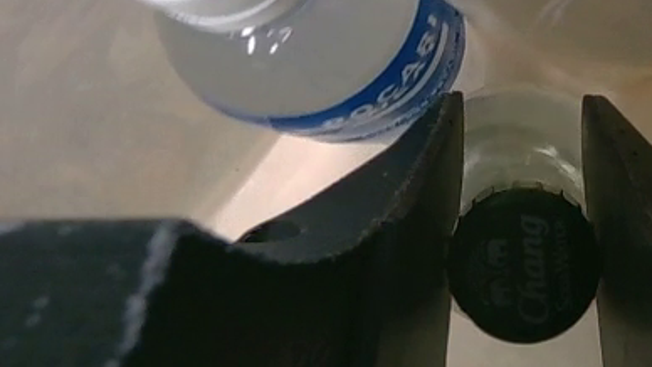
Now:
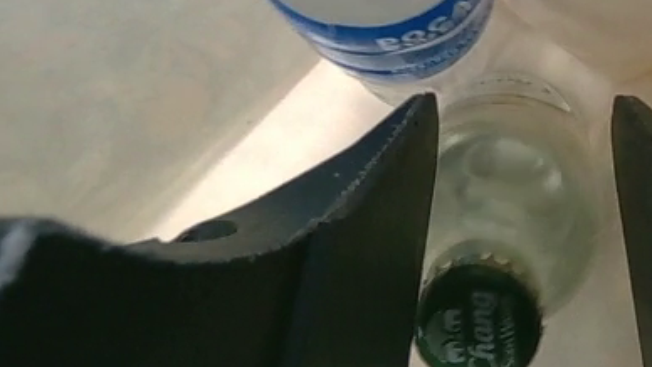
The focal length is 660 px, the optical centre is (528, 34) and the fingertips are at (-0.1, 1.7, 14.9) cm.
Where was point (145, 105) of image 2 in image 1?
[117, 182]
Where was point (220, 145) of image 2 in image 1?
[216, 196]
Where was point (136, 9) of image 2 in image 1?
[84, 89]
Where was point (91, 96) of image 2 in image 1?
[54, 184]
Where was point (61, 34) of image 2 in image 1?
[2, 129]
